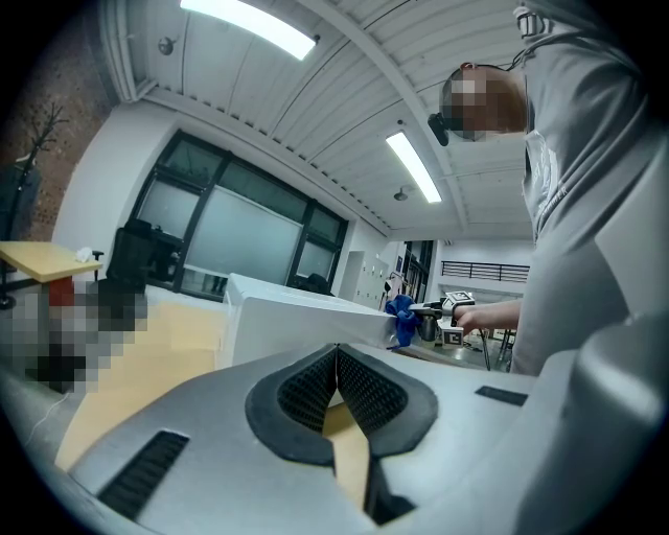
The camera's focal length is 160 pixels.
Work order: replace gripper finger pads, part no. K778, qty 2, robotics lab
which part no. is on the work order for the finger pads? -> The part number is K778.
Estimate the camera's range to pixel (348, 200). Give it in m. -> 3.10m
From the camera's point of view, how much farther is the spot at (400, 316) than the spot at (298, 318)? Give it in m. -> 0.19m
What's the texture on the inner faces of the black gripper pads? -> They have a fine grid of small raised bumps or dimples.
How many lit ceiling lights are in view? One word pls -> Two
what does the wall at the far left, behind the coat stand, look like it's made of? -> It looks like brick.
Using depth, how far is the spot at (400, 316) from pixel (404, 226)? Give it in m. -> 3.88m
